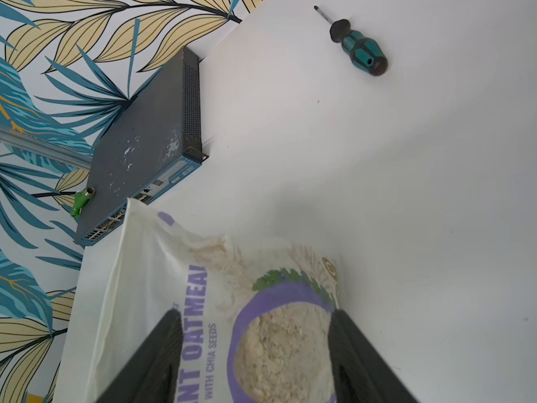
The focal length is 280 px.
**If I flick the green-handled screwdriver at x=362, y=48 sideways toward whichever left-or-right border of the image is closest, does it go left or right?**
right

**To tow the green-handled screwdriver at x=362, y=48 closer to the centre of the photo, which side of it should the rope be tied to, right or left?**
left

